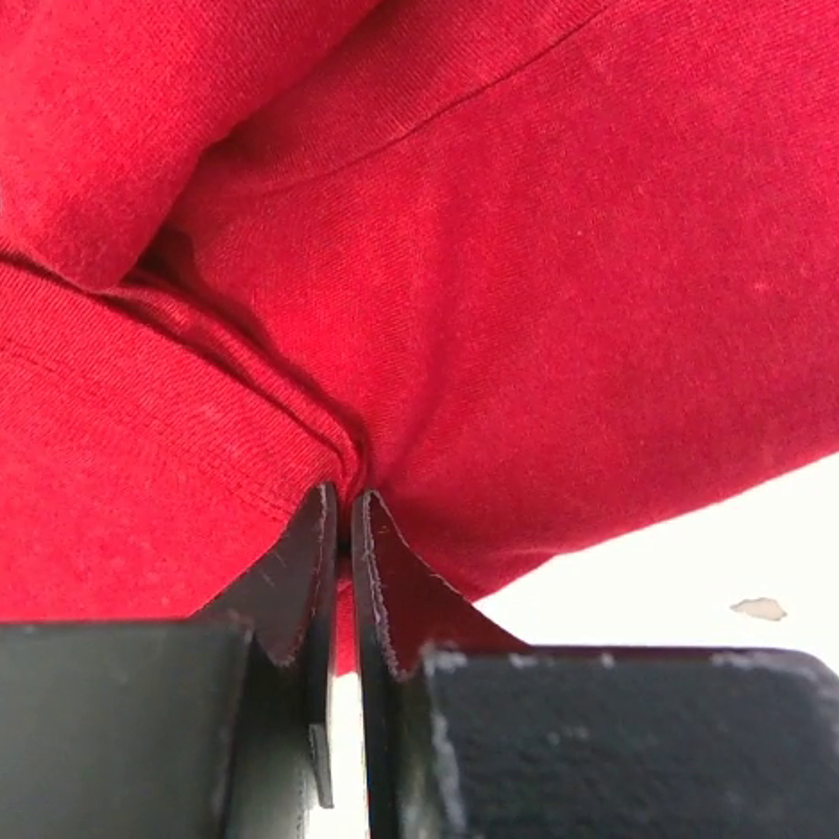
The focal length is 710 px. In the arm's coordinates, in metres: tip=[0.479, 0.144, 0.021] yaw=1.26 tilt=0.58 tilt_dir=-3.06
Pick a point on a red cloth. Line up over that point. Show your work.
Red cloth: at (539, 258)
Spot straight below the gripper: (345, 505)
Gap right in the picture: about 0.035 m
Gap up in the picture: about 0.053 m
Picture right, in the arm's axes = (cos(yaw), sin(yaw)) = (cos(1.26), sin(1.26)) = (0.306, 0.952)
Picture up, in the arm's axes = (-sin(yaw), cos(yaw)) = (-0.952, 0.306)
Move = gap right * picture right + gap up * picture up = 0.035 * (0.306, 0.952) + 0.053 * (-0.952, 0.306) = (-0.040, 0.050) m
Target = tip + move = (0.479, 0.144) + (-0.040, 0.050) = (0.439, 0.194) m
Distance to move = sqrt((-0.040)^2 + 0.050^2) = 0.064 m
Lined up already (within 0.02 m)? 0.064 >= 0.02, so no
